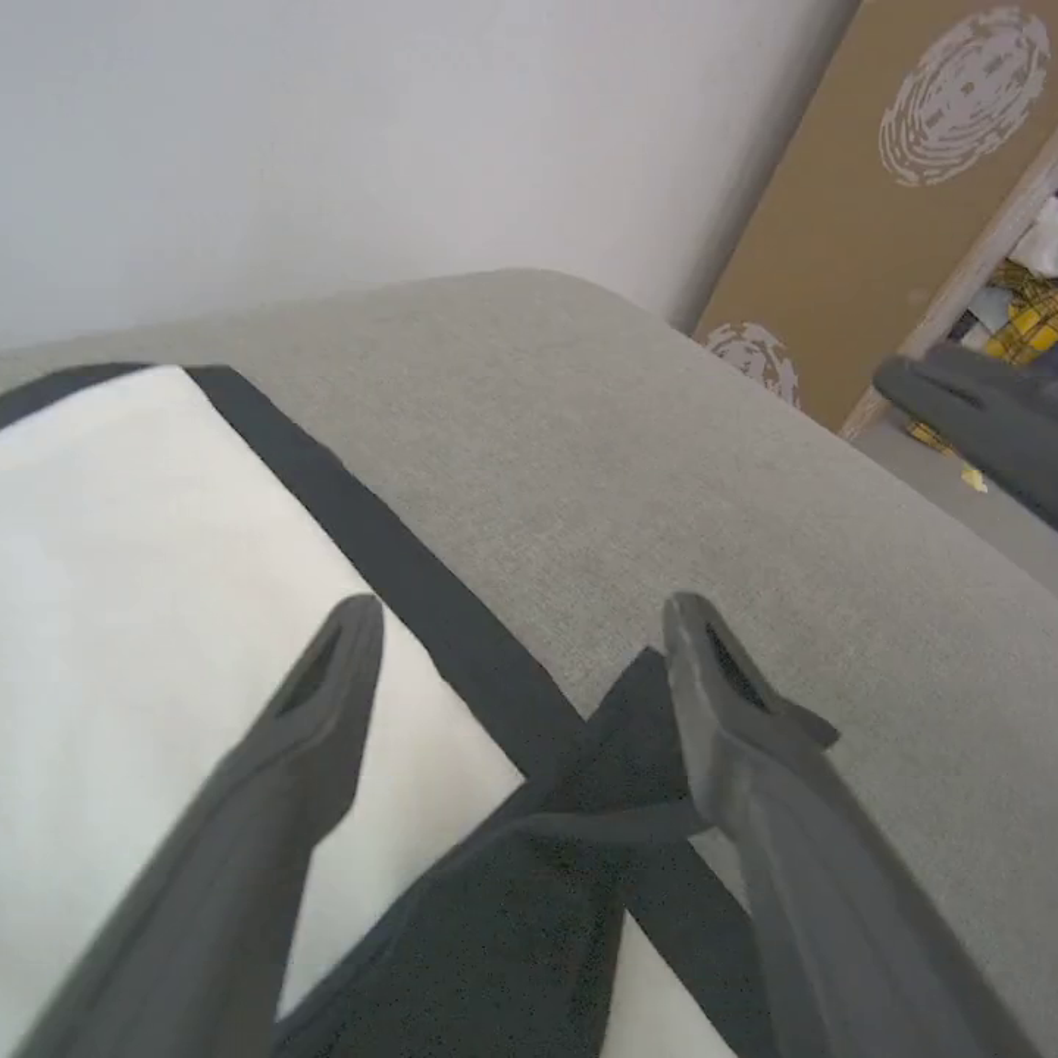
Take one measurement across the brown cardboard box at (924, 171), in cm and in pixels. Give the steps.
Actual span ≈ 24.4 cm
Edge pixels: (816, 94), (990, 219)
Span in the image = √((990 - 816)² + (219 - 94)²) = 214 px
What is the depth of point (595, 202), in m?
0.752
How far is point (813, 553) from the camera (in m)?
0.338
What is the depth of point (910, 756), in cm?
26.7
